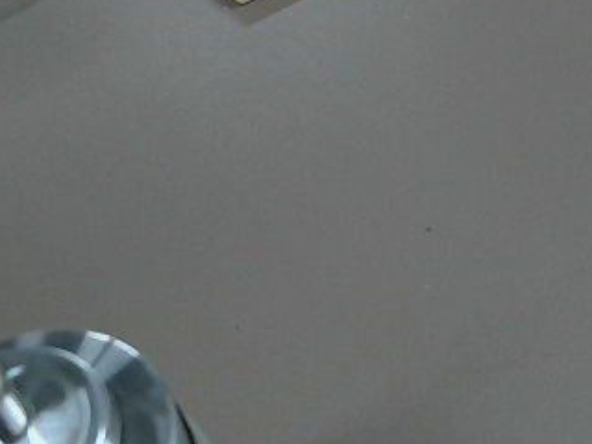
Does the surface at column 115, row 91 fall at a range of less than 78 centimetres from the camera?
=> yes
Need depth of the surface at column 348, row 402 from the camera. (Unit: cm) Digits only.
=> 32.5
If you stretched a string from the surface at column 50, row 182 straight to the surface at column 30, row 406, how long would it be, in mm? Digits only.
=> 308
